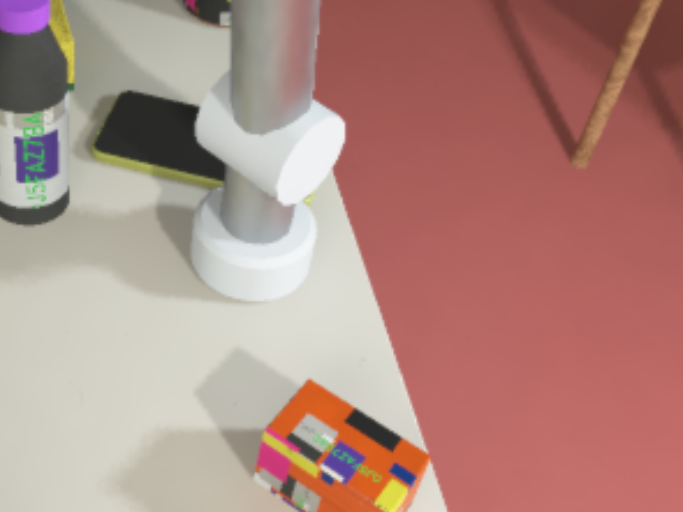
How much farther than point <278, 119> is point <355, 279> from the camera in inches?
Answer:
Roughly 4.4 in.
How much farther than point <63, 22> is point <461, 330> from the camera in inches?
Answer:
Roughly 31.2 in.
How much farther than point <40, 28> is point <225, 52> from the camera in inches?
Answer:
Roughly 9.1 in.
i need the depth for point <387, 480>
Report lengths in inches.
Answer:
About 19.1 in from the camera.
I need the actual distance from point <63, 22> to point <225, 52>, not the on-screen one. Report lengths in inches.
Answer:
My estimate is 4.9 in.
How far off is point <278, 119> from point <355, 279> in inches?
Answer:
I'd say 5.6 in.
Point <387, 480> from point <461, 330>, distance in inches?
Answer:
I'd say 39.6 in.
